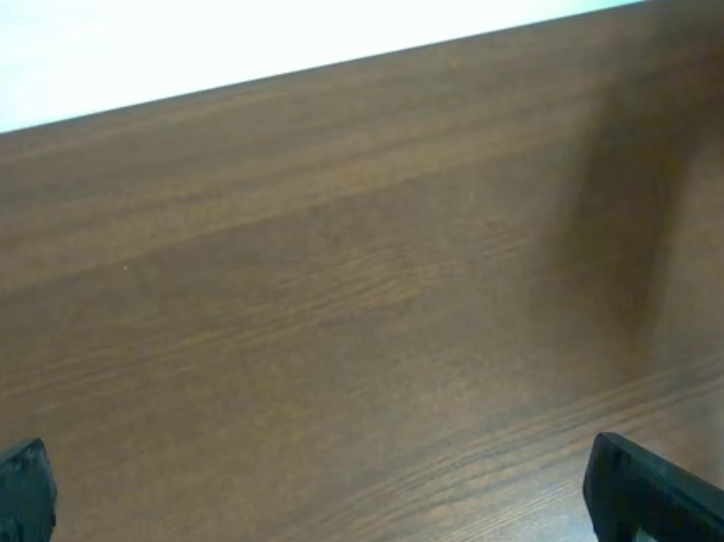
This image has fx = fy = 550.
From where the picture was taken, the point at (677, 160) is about 0.600 meters away.
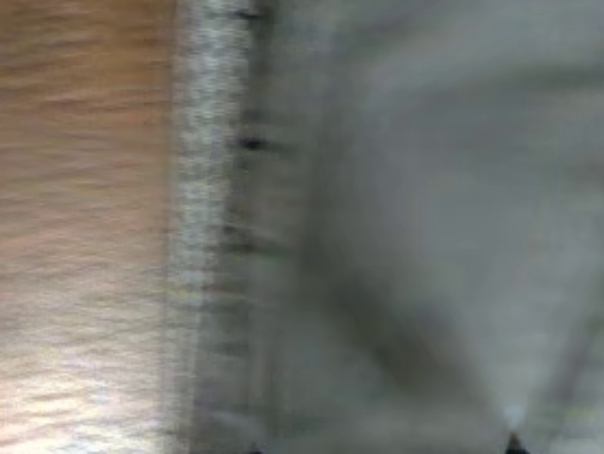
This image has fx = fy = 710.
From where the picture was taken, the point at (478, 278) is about 0.107 meters away.
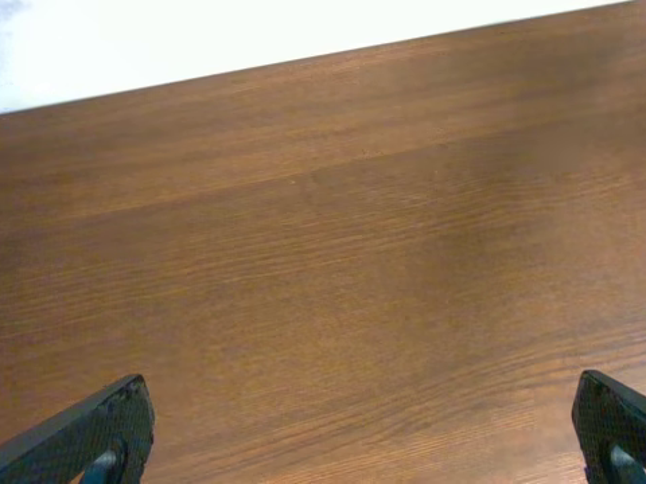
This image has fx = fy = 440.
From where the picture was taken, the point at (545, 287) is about 0.415 meters away.
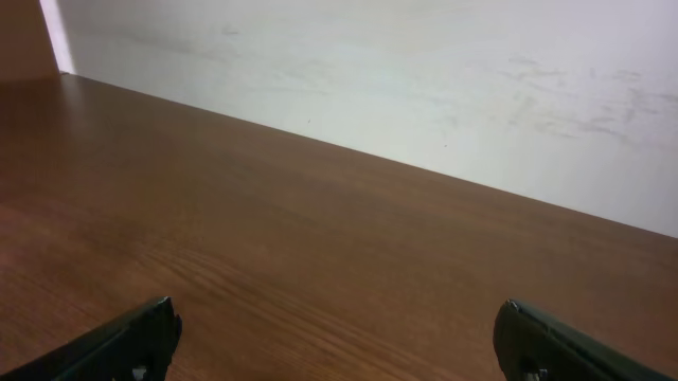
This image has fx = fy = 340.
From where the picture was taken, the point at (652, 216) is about 0.523 meters away.
